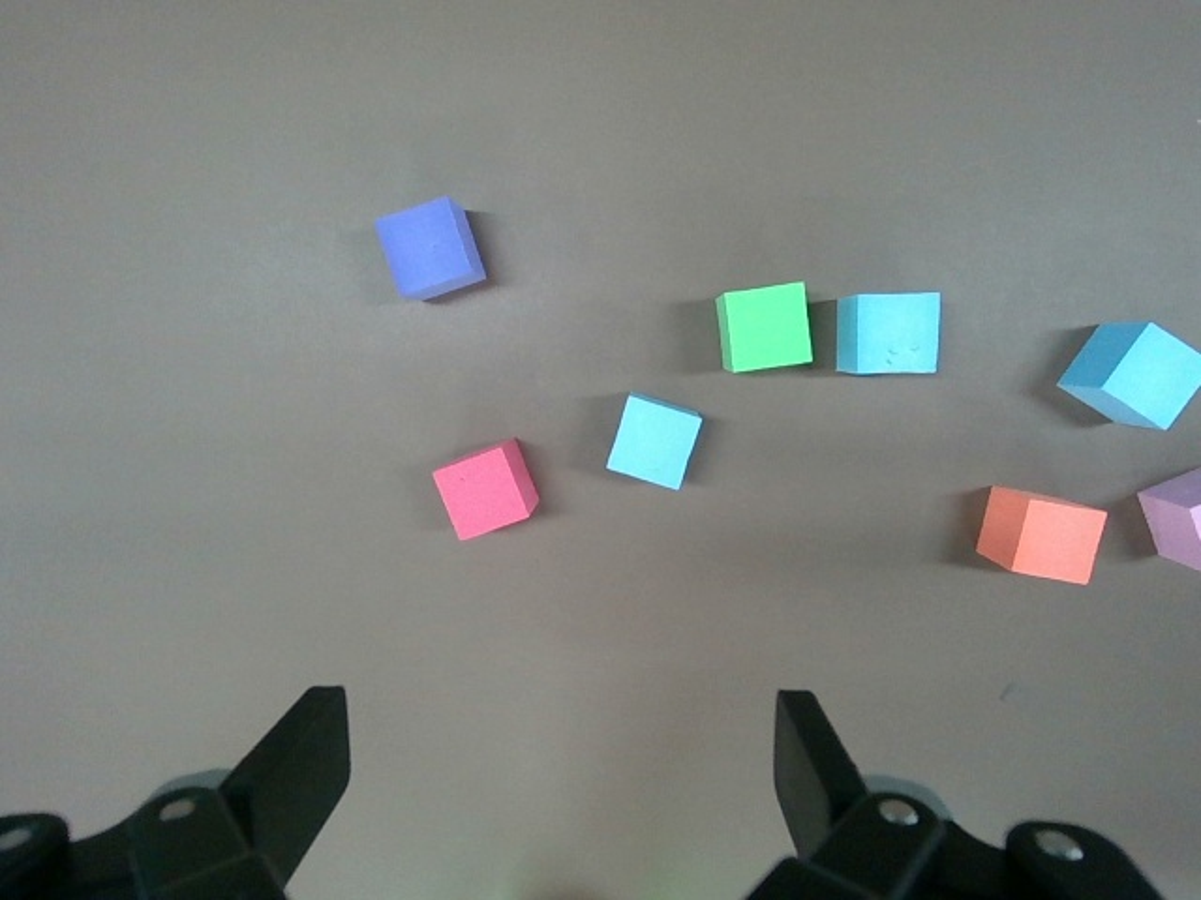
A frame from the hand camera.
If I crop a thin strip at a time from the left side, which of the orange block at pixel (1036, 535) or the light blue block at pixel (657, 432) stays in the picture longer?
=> The orange block
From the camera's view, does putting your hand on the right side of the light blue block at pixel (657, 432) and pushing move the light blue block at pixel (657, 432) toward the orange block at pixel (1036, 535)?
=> No
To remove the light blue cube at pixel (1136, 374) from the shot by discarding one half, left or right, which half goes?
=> Right
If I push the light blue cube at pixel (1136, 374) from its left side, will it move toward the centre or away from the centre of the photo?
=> Away from the centre
